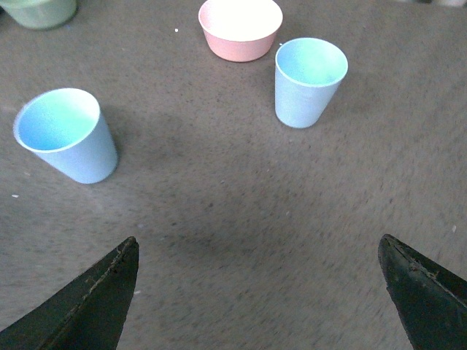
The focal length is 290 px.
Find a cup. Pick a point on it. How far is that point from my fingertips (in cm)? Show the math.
Where the fingertips would meet: pixel (256, 243), depth ≈ 10.0 cm
Cup: pixel (311, 65), depth ≈ 34.6 cm
Forward = object depth − fingertip depth = 34.6 − 10.0 = 24.6 cm
Right of the fingertips ≈ 8.6 cm
Down from the fingertips ≈ -15.7 cm
Straight-line distance = √(forward² + right² + down²) = √(24.6² + 8.6² + (-15.7)²) = 30.4 cm
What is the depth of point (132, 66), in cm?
42.4
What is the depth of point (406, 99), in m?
0.398
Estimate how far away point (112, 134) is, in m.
0.360
